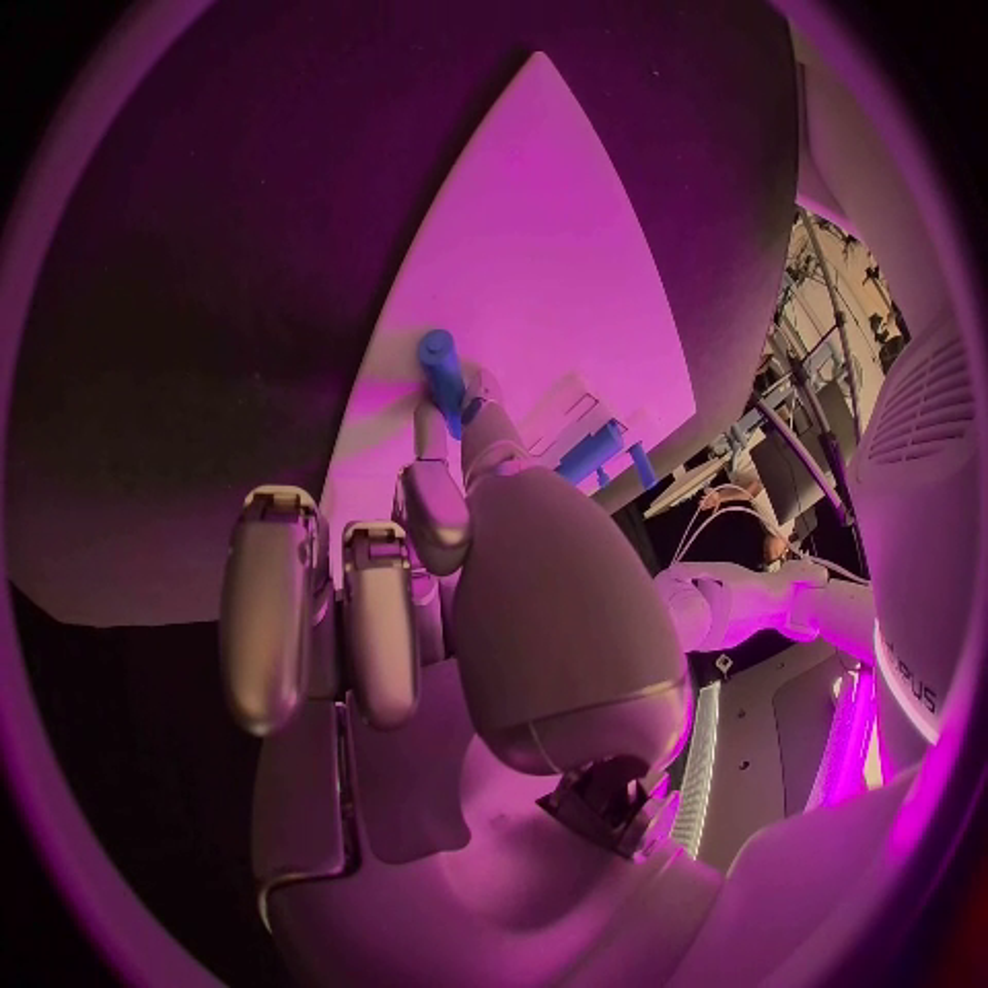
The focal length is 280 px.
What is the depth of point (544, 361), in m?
0.136
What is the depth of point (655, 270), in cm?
10.8
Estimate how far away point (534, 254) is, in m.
0.087
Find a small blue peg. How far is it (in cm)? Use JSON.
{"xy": [439, 365], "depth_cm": 9.9}
